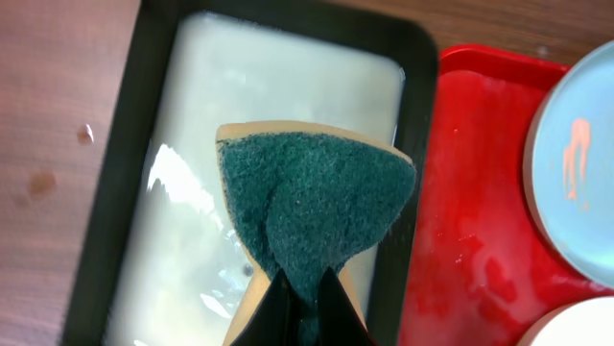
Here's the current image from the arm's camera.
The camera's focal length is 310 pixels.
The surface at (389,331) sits 19.2 centimeters from the camera.
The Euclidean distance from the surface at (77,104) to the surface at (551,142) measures 34.8 centimeters.
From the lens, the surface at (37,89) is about 21.3 centimeters away.
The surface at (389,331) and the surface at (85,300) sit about 18.0 centimeters from each other.
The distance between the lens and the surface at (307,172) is 8.0 centimeters.
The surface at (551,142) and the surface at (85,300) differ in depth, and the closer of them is the surface at (85,300).
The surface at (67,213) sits 20.8 centimeters from the camera.
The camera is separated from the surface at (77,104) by 21.5 centimeters.
